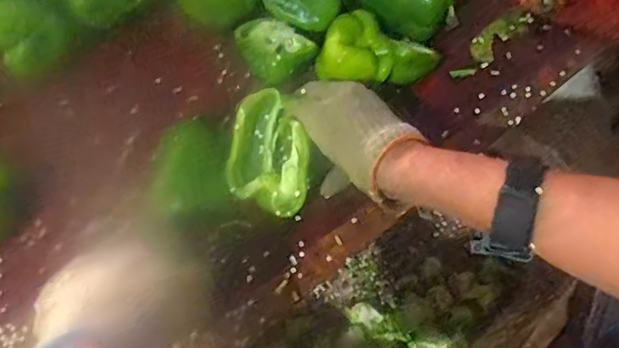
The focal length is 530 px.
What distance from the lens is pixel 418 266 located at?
73.7 cm

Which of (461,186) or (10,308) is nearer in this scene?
(461,186)

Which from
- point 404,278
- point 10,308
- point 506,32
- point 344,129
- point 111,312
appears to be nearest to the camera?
point 111,312

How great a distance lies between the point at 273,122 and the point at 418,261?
1.286 feet

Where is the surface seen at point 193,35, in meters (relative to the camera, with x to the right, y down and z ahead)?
(-0.110, -0.131, 0.500)

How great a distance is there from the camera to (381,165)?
355 mm

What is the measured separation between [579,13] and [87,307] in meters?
0.47

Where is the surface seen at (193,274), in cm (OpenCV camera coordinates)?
(-9.4, 8.1, 42.6)

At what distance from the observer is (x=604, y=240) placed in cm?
29.7

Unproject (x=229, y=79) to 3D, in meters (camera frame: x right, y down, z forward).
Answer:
(-0.078, -0.091, 0.512)

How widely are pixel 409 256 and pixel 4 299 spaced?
50.1 cm

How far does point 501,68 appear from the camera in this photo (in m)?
0.48

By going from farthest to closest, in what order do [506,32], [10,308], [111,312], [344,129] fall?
[506,32] > [10,308] > [344,129] > [111,312]

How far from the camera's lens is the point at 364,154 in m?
0.36

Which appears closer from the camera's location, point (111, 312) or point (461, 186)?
point (111, 312)

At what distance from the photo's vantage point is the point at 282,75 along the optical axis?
18.41 inches

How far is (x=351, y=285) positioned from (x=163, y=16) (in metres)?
0.46

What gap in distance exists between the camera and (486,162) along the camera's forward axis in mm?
331

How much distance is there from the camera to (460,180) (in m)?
0.34

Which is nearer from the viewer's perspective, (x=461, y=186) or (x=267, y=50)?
(x=461, y=186)

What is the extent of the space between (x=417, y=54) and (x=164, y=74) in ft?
0.78

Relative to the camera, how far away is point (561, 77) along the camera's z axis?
485 mm

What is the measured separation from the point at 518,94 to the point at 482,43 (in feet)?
0.19
